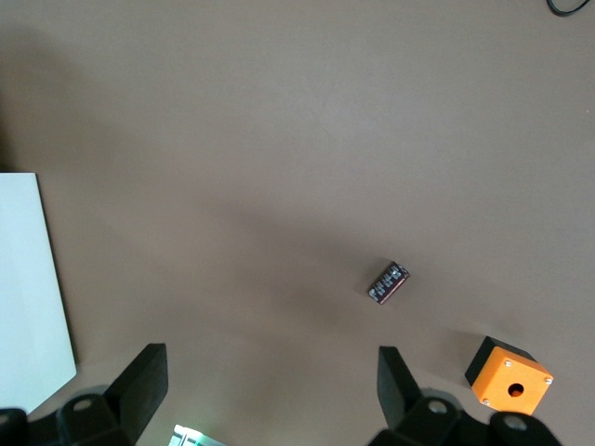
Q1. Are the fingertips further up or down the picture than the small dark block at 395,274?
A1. down

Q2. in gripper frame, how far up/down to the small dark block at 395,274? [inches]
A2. down 2.2

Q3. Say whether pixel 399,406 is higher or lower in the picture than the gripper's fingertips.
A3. lower

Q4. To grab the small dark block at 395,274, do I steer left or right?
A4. right

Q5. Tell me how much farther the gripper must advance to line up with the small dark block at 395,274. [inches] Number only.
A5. 14.1

